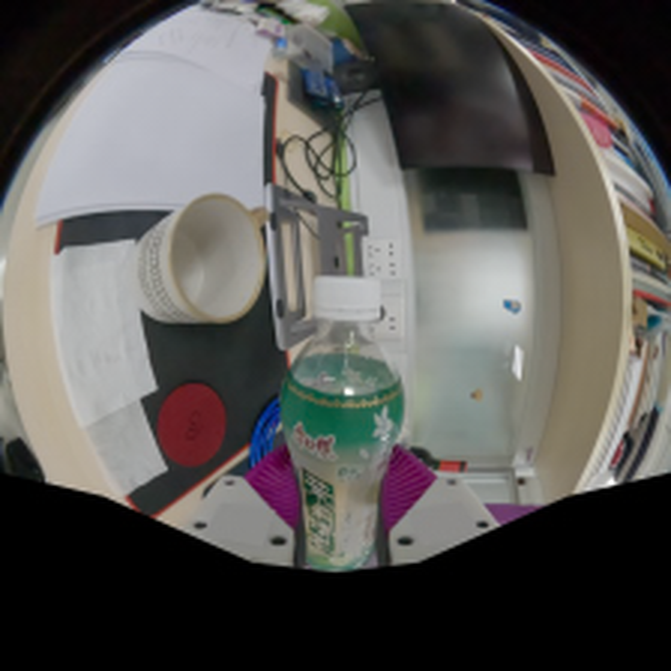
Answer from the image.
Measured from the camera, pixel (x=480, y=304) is 46.4 centimetres away.
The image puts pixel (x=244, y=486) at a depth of 9.0 centimetres.
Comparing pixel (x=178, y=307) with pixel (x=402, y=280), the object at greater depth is pixel (x=402, y=280).
